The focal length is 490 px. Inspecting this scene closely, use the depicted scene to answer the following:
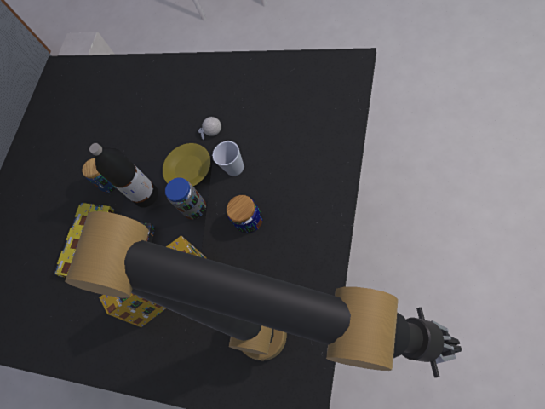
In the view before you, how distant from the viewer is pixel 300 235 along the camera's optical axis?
142.1 centimetres

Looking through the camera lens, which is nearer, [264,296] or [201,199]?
[264,296]

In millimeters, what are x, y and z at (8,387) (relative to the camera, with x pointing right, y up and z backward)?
(-1259, -869, -2285)

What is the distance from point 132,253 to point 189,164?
90.7 cm

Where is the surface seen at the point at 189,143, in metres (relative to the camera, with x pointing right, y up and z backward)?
(-0.276, 0.202, -1.618)

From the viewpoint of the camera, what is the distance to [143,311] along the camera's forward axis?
1.355m

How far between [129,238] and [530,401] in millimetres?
1692

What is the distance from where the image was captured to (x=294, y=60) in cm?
168.5

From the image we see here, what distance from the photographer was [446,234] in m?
2.109

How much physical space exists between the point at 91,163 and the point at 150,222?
0.271 metres

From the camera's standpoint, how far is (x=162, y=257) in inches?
28.78

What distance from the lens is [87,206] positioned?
1.604m

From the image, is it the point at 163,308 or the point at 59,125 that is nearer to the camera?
the point at 163,308

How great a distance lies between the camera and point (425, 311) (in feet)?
6.572

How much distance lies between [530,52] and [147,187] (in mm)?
1928

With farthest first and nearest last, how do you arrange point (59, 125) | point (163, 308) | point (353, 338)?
point (59, 125) > point (163, 308) > point (353, 338)

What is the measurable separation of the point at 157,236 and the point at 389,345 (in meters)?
0.962

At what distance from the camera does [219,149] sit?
151.1 cm

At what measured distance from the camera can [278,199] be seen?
148.4cm

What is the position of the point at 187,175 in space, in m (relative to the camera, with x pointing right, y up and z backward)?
(-0.277, 0.096, -1.591)

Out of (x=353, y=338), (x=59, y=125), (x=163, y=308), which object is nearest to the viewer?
(x=353, y=338)

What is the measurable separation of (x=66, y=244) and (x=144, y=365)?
19.15 inches

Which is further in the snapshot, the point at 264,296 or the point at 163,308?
the point at 163,308
